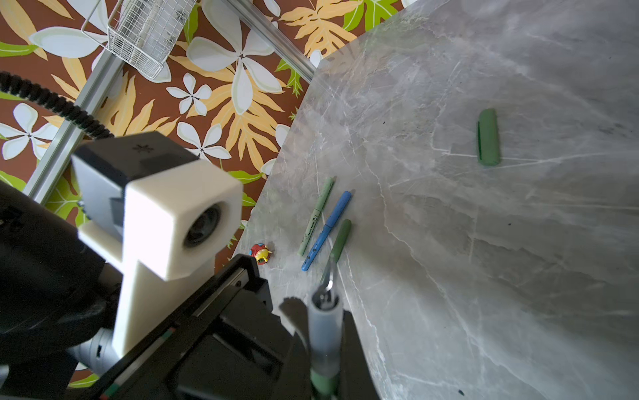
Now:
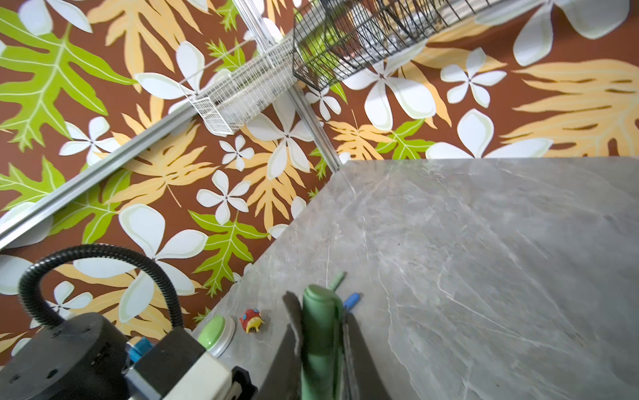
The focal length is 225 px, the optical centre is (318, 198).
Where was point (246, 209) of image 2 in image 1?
[227, 155]
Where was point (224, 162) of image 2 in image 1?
[182, 111]
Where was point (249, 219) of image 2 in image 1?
[236, 164]
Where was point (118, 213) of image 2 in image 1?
hidden
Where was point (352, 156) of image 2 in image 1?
[323, 52]
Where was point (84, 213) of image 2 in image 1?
[68, 208]
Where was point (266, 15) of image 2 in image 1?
out of view
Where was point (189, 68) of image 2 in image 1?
[85, 5]
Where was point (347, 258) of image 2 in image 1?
[334, 162]
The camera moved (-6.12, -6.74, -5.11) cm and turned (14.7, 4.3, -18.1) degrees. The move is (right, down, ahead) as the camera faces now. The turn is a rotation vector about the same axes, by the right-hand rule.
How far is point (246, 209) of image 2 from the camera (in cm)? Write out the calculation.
Match in image 1: (227, 155)
Lens distortion: small
Without the rotation = (227, 155) rotated by (-14.7, -4.3, 18.1) degrees = (219, 183)
Parallax in x = 219 - 246 = -27 px
Pixels from centre = 219 - 318 = -99 px
Depth = (focal length * move right - pixels from centre * move ahead) / parallax = (225 * (-6.12) - (-99) * (-5.11)) / (-27) = (-1377 - 505.89) / (-27) = -1882.89 / (-27) = 69.7 cm
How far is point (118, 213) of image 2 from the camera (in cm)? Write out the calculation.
Match in image 1: hidden, so can't triangulate
Depth by eye ≈ 52.6 cm
